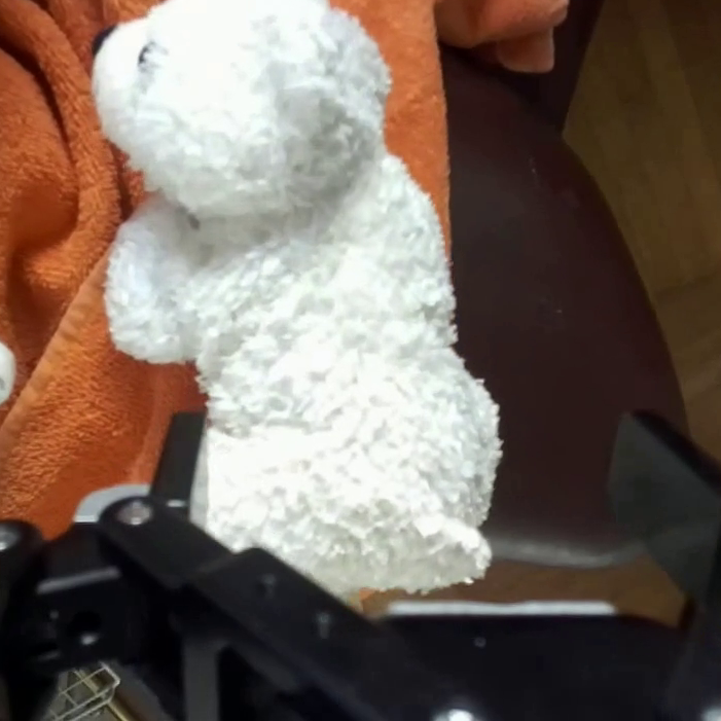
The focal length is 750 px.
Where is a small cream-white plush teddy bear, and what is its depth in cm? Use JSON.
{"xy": [277, 275], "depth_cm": 18.1}
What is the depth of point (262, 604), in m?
0.087
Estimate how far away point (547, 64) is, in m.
0.420
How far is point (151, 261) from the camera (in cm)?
20.5
